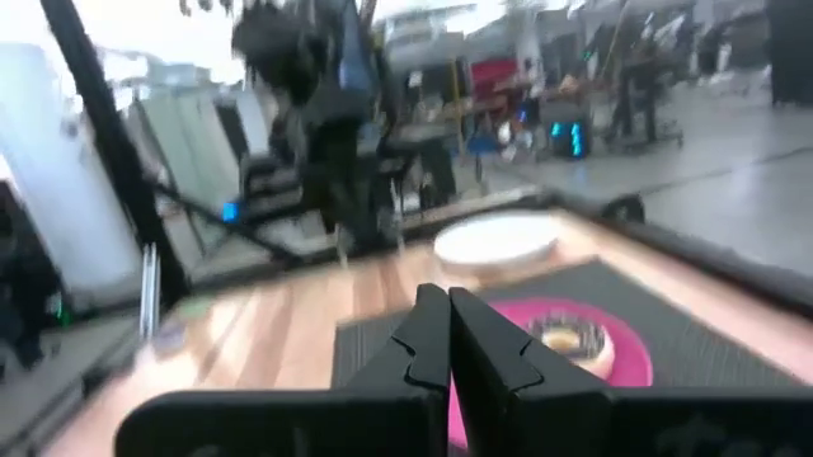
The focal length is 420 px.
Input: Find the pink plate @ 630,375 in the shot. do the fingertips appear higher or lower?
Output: Higher.
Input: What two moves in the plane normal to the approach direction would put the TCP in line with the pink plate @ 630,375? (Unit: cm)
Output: Right: 15.8 cm, down: 15.7 cm.
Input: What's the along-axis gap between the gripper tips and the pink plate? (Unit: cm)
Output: 16.0 cm.
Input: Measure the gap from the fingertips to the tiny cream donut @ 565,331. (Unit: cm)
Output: 28.7 cm.
